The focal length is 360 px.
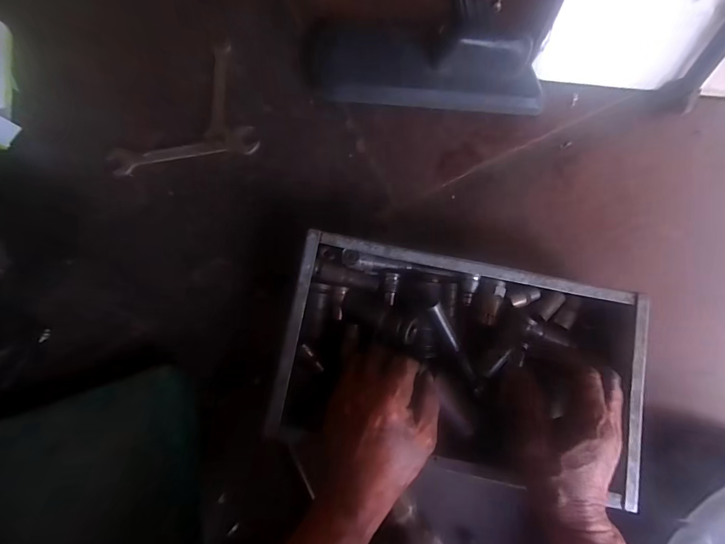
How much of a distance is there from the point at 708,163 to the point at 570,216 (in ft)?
0.621

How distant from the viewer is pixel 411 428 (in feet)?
0.923

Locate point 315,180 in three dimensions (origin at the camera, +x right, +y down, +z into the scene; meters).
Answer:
(-0.056, -0.111, 0.437)

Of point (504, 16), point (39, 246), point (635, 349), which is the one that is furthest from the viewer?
point (504, 16)

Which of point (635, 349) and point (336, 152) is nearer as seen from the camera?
point (635, 349)

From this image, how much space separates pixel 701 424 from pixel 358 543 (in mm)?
435

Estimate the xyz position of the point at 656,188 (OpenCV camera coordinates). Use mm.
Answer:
(364, -104, 449)

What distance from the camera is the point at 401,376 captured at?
0.298 m

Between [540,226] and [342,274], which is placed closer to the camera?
[342,274]

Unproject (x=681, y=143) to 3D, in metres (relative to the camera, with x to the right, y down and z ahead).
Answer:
(0.403, -0.163, 0.458)

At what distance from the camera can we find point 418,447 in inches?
11.19

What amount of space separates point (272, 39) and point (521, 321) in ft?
1.486

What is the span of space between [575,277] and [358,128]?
32.3 centimetres

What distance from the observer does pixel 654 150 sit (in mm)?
455

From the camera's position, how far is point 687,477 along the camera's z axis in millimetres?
419

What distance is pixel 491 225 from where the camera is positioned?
447 mm

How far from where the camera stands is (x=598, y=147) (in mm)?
455

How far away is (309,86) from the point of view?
0.447 meters

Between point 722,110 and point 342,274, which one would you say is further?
point 722,110

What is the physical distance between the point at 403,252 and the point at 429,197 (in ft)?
0.389

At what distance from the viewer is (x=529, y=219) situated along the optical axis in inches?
17.67

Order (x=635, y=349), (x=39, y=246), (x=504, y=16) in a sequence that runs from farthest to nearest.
(x=504, y=16) > (x=39, y=246) > (x=635, y=349)

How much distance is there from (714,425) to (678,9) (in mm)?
470
